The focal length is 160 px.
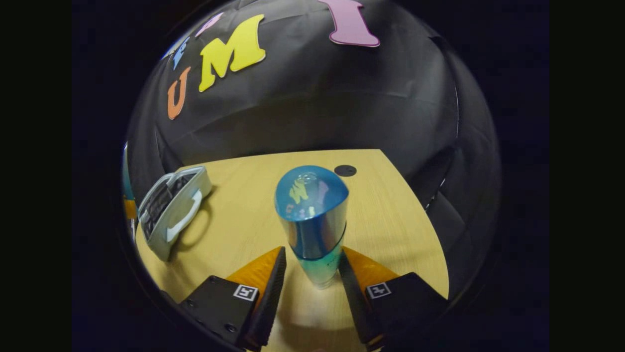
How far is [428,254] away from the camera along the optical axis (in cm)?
15.1

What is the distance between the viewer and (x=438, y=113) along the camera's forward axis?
1.182ft

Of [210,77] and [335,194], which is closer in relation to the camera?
[335,194]

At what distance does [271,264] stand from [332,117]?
441 mm

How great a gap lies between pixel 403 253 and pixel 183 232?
1.315 feet

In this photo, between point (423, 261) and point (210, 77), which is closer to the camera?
point (423, 261)

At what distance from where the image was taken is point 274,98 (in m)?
0.421

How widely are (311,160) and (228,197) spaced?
0.242 m

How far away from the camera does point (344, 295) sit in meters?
0.128

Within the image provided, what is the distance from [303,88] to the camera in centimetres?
39.4

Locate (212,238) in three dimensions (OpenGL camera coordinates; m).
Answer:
(-0.178, -0.125, -0.219)

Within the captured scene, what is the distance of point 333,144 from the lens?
48.9cm

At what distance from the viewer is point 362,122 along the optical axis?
43.3 cm

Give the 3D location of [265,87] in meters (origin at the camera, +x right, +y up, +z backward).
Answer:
(-0.144, 0.311, -0.400)

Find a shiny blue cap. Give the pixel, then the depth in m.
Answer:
[313, 216], 0.060 m

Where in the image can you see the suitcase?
(171,210)

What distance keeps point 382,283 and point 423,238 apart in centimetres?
17.0

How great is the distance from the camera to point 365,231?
21.5cm
